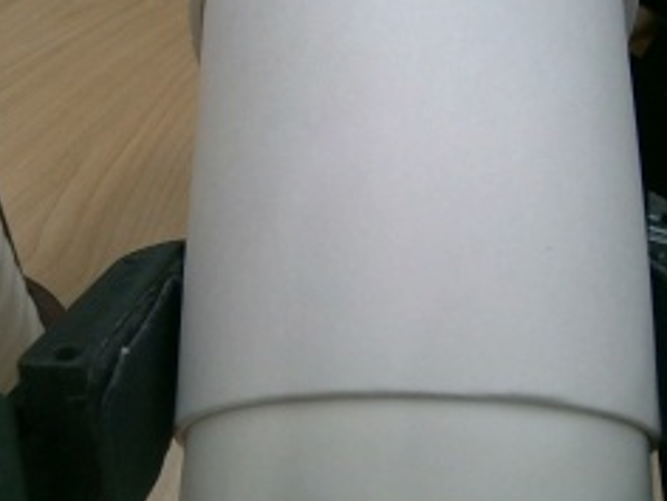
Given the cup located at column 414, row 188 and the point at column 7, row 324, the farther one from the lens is the point at column 7, row 324.
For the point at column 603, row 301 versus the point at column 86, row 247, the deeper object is the point at column 86, row 247.
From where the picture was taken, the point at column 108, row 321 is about 72 mm away.
